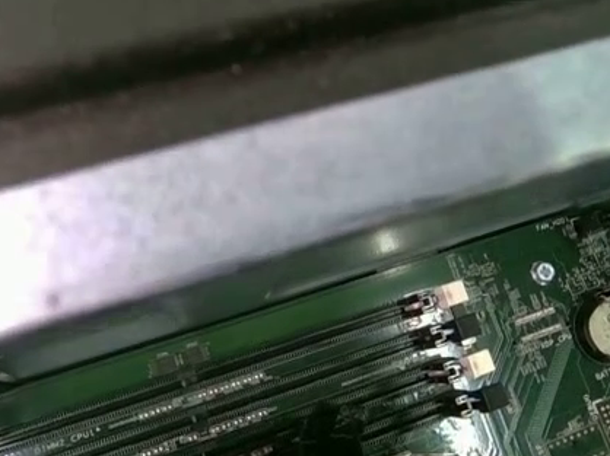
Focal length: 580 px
Measured from the camera, the spot at (64, 408) is 0.162 m away.
Measured from the camera, the spot at (451, 315) is 0.169 m away.
Measured from the camera, the spot at (536, 276) is 0.192 m away.
Measured from the camera, the spot at (282, 439) is 0.168 m away.
Measured from the camera, the spot at (121, 6) is 0.028 m away.
Measured from the camera, the spot at (259, 359) is 0.172 m away.
The distance between the lens and the spot at (556, 445) is 0.181 m.
